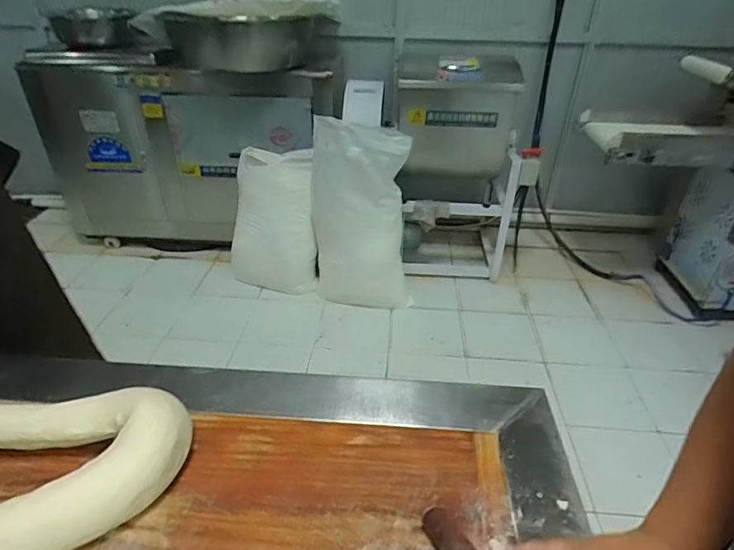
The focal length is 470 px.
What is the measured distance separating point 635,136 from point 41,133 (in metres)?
2.506

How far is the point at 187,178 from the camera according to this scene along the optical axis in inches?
87.83

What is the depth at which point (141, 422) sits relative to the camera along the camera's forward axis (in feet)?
1.547

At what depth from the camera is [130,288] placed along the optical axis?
2.120 metres

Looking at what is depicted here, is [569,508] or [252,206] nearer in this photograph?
[569,508]

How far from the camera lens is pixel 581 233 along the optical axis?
264.5 cm

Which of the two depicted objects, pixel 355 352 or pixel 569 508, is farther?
pixel 355 352

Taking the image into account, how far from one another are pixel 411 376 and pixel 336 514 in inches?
53.92

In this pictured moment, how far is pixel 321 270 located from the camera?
2.137m

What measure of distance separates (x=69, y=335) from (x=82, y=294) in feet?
3.756

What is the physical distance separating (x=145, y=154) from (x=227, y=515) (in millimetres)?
2140

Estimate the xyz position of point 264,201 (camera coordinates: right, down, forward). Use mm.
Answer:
(-460, -330, 2114)

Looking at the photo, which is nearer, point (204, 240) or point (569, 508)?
point (569, 508)

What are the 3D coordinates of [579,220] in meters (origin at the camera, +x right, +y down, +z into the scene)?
(1.177, -0.305, 2.627)

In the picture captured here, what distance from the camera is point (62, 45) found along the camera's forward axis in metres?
1.992

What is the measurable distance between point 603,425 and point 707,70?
4.087 feet

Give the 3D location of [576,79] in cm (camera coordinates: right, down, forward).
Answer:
(89.6, -83.6, 202.4)

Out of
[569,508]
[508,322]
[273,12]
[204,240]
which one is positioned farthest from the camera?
[204,240]

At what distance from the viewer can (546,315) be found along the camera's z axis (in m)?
2.074

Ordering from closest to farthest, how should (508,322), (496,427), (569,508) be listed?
(569,508) → (496,427) → (508,322)

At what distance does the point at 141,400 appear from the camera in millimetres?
504

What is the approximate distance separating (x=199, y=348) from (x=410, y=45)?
5.135 feet

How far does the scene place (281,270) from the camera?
226.0 cm
